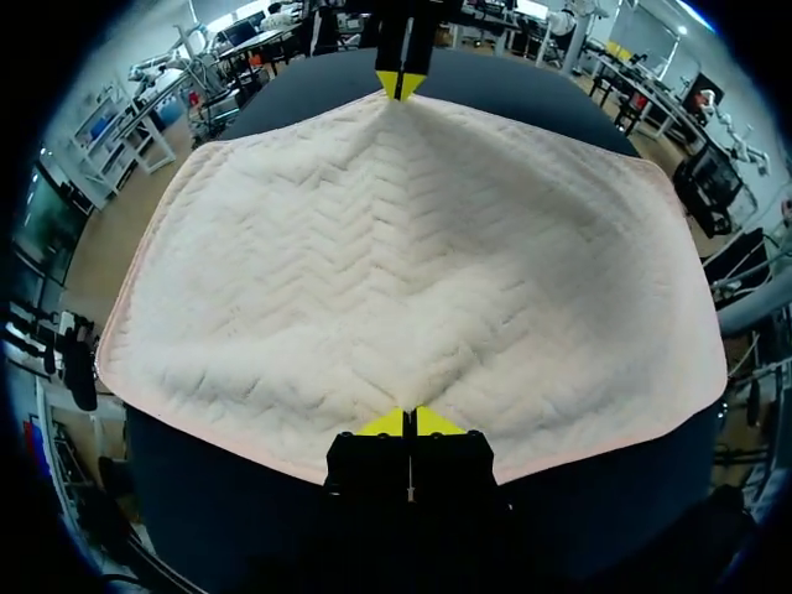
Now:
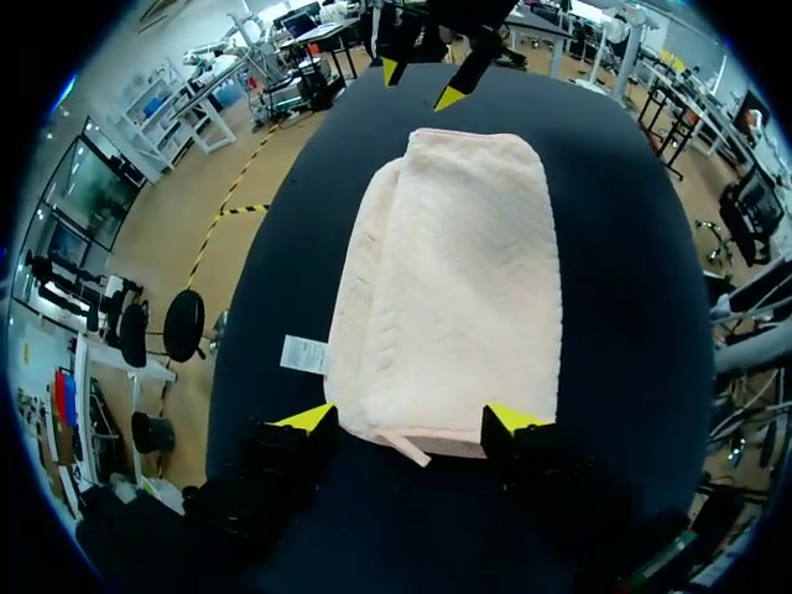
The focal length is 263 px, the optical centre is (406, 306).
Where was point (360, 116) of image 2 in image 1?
[278, 103]
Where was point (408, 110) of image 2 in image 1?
[332, 90]
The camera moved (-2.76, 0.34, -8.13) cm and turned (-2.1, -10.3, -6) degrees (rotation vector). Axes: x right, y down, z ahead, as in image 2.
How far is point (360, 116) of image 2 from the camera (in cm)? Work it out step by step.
Same point in image 1: (278, 103)
Lens distortion: too large to triangulate
Depth by eye ≈ 35.9 cm
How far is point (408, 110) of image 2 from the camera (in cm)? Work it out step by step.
Same point in image 1: (332, 90)
Lens distortion: too large to triangulate
Depth by eye ≈ 34.7 cm
